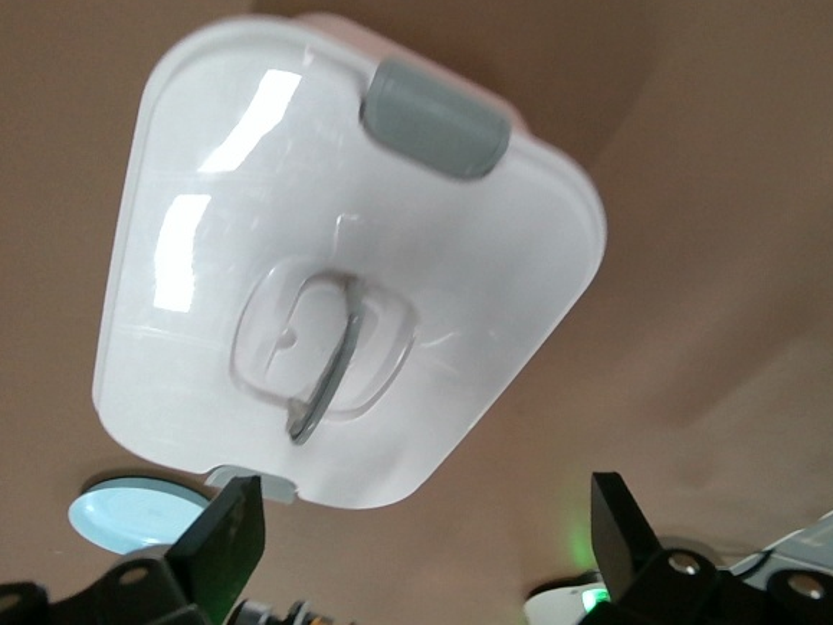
Query: If the image were flipped top to bottom before planning, on which side, left or right, would the blue plate at (123,516) appear?
Result: Left.
Query: For someone behind the camera facing the same way, is the blue plate at (123,516) on their right-hand side?
Result: No.
